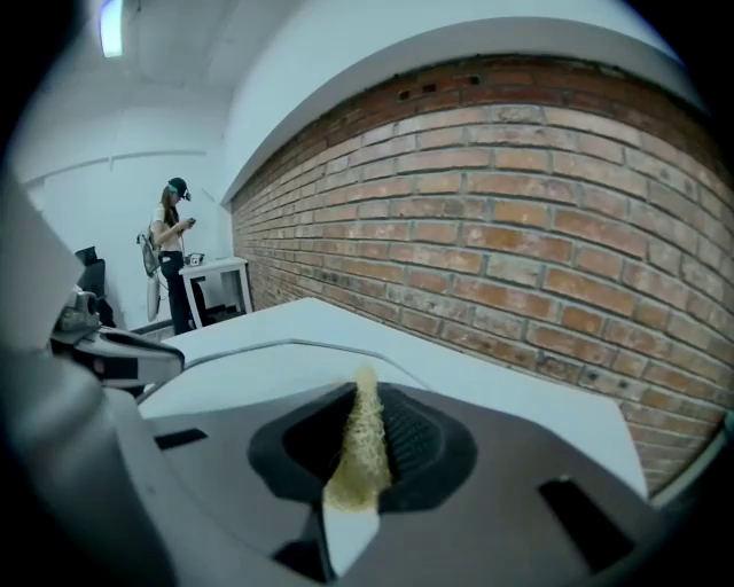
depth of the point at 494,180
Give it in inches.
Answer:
About 10.6 inches.
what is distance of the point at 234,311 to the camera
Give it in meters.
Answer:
About 1.992 meters.
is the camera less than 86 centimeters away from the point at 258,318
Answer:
Yes.
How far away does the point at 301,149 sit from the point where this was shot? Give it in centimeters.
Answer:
About 62.3 centimeters.
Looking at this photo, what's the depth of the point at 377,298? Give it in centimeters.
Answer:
About 52.6 centimeters.
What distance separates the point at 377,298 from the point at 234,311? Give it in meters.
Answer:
About 2.347 meters.
